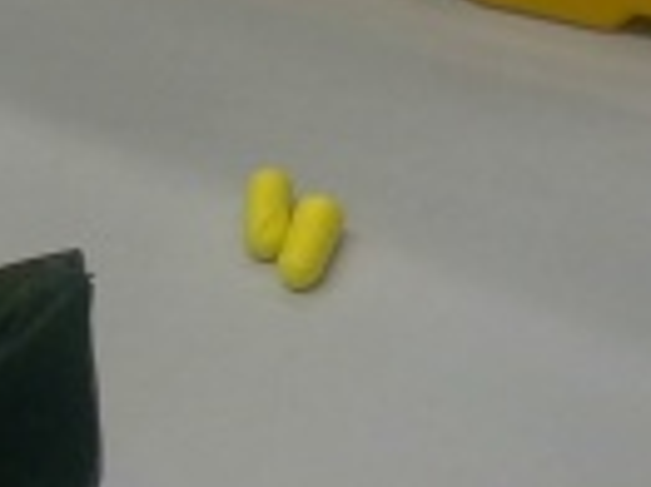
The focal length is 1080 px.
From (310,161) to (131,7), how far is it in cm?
12.8

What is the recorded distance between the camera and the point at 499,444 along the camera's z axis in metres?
0.209

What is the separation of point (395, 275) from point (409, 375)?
33mm

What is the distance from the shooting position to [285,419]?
222 millimetres

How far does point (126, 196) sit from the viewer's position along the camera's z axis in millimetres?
295

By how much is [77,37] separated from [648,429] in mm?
248

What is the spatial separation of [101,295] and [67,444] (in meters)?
0.176

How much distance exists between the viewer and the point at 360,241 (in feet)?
0.873

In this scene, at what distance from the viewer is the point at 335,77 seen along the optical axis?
335 mm

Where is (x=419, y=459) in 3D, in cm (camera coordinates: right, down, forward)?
(1.9, 4.2, 20.9)

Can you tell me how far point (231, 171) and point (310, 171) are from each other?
2.2 cm

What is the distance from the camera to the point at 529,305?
239 mm

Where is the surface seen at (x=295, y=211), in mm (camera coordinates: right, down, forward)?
(-6, -8, 265)

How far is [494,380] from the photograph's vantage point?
8.78 inches

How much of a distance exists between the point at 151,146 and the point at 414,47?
9.0 centimetres

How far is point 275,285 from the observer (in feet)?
0.844

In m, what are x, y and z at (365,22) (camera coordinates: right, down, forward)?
(0.014, -0.074, 0.361)

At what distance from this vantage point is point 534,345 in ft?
0.753
